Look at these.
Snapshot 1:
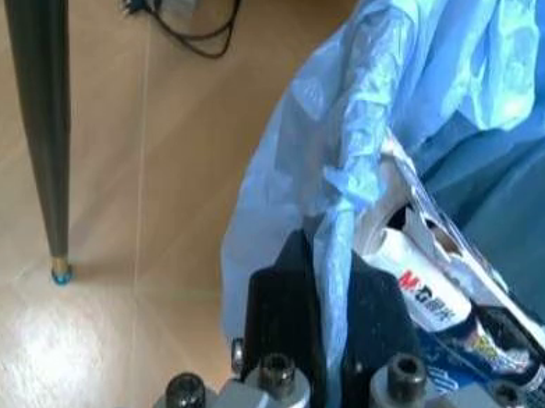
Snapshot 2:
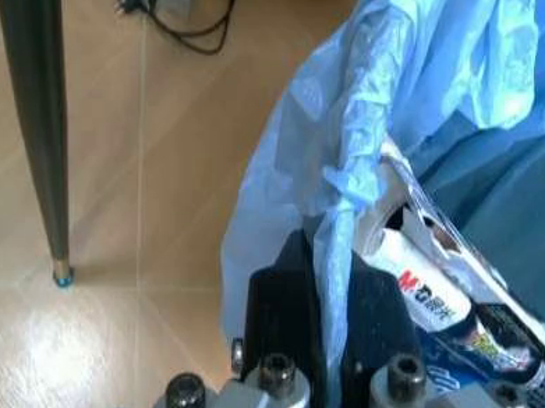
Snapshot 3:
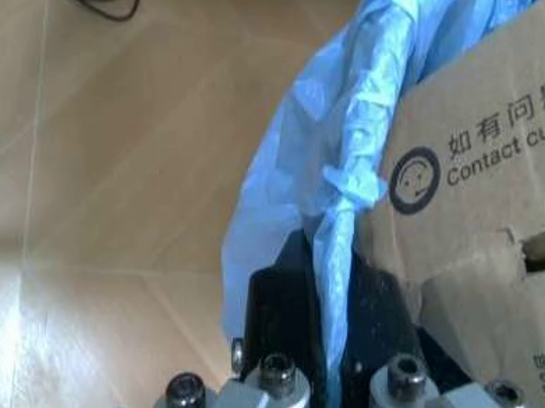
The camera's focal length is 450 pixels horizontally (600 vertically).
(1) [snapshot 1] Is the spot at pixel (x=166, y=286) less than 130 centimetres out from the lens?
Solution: Yes
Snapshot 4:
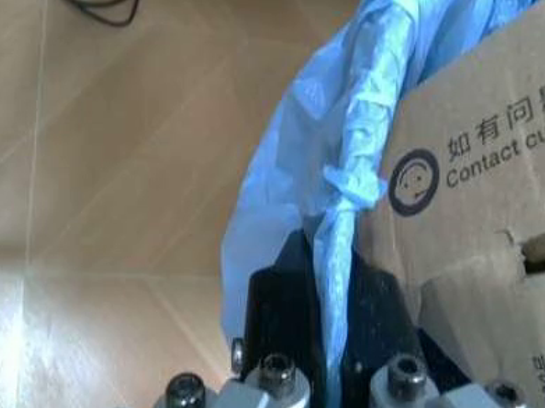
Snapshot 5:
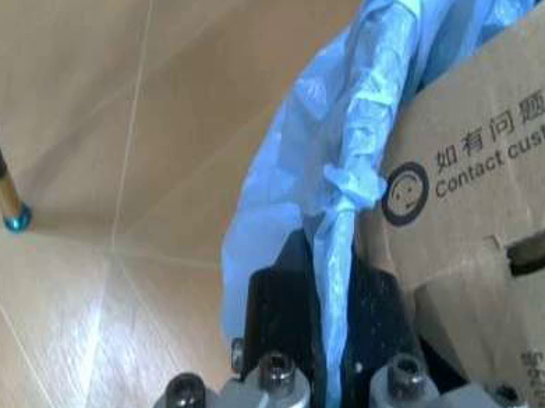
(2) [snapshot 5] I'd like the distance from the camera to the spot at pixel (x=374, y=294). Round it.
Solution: 11 centimetres
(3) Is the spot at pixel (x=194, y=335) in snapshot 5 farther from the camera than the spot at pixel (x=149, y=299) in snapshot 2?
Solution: No
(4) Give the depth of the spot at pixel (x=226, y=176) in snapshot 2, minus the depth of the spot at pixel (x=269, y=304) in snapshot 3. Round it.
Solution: 81 centimetres
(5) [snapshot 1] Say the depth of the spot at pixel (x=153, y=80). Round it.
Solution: 93 centimetres
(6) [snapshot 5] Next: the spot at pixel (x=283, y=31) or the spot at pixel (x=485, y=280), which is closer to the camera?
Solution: The spot at pixel (x=485, y=280)
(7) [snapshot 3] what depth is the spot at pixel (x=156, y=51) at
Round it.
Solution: 93 centimetres
